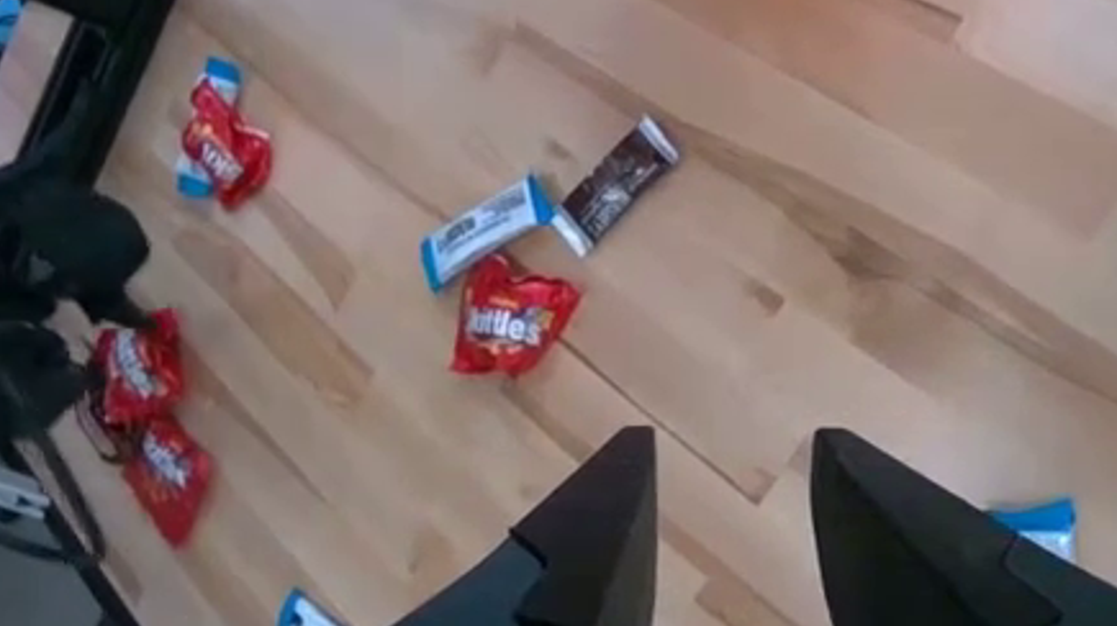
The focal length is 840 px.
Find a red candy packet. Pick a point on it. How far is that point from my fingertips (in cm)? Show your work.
Where the fingertips would meet: pixel (757, 474), depth ≈ 10.9 cm
Red candy packet: pixel (517, 309), depth ≈ 43.0 cm
Forward = object depth - fingertip depth = 43.0 - 10.9 = 32.1 cm
Right of the fingertips ≈ -9.2 cm
Down from the fingertips ≈ -3.0 cm
Total distance = √(forward² + right² + down²) = √(32.1² + (-9.2)² + (-3.0)²) = 33.5 cm
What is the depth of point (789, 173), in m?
0.394
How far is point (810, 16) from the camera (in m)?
0.393
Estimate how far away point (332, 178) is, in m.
0.527
